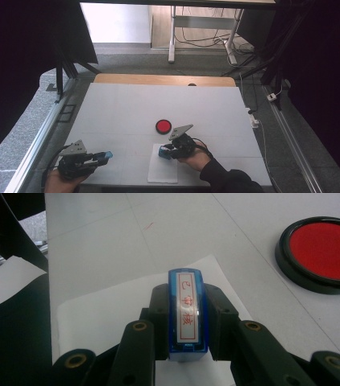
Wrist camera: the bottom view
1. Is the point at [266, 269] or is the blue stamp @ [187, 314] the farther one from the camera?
Farther: the point at [266, 269]
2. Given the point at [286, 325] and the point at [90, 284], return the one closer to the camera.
The point at [286, 325] is nearer the lens.
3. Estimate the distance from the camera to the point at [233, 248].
Its depth is about 16.4cm.
